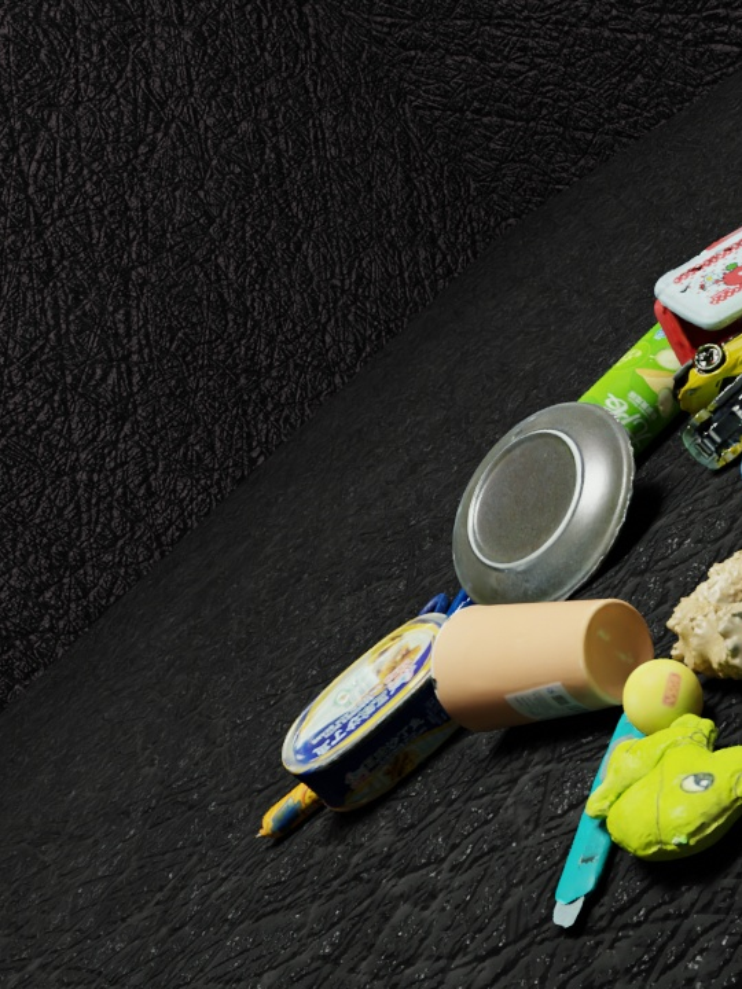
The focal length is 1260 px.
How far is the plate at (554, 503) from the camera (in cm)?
94.7
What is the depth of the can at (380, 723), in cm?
84.6
